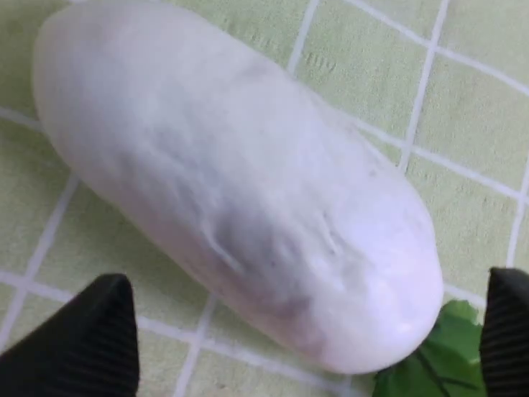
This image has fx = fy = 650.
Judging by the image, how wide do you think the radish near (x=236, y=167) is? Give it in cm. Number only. 5
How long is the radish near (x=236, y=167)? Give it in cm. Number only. 12
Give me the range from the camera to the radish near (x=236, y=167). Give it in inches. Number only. 6
